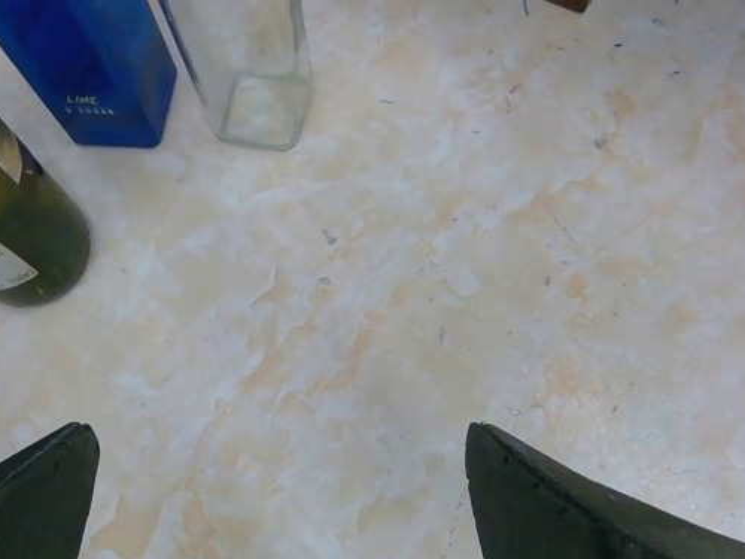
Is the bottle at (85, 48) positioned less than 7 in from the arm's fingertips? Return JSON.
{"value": false}

